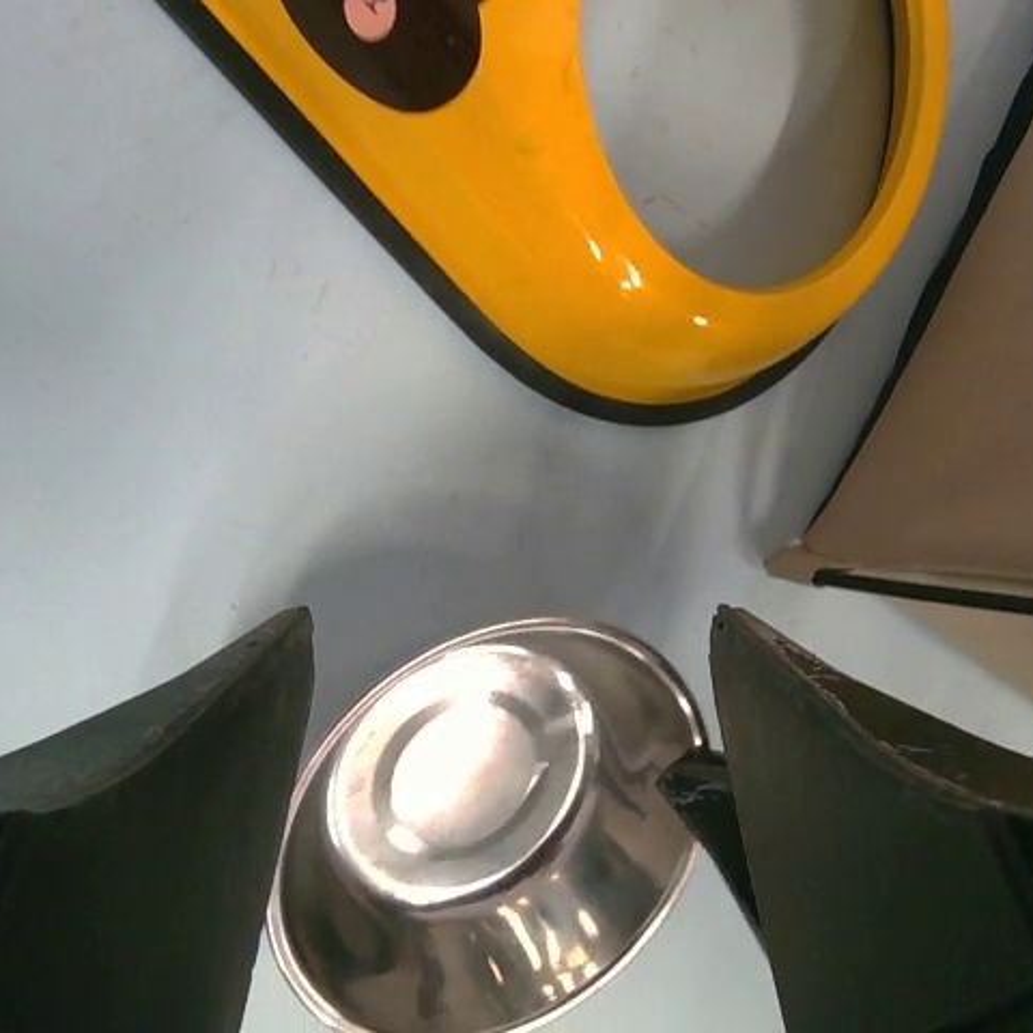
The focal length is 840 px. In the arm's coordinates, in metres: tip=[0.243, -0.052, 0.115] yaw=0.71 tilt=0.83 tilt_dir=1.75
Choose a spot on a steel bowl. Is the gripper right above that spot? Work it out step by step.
Steel bowl: at (487, 851)
Where the gripper would land: (329, 519)
Gap right in the picture ~ 0.045 m
Gap up in the picture ~ -0.115 m
Picture right, in the arm's axes = (cos(yaw), sin(yaw)) = (cos(0.71), sin(0.71)) = (0.758, 0.652)
Picture up, in the arm's axes = (-sin(yaw), cos(yaw)) = (-0.652, 0.758)
Move = gap right * picture right + gap up * picture up = 0.045 * (0.758, 0.652) + (-0.115) * (-0.652, 0.758) = (0.109, -0.058) m
Target = tip + move = (0.243, -0.052) + (0.109, -0.058) = (0.352, -0.110) m
Length of the move = sqrt(0.109**2 + (-0.058)**2) = 0.123 m
Lined up (within 0.02 m)? 0.123 >= 0.02, so no
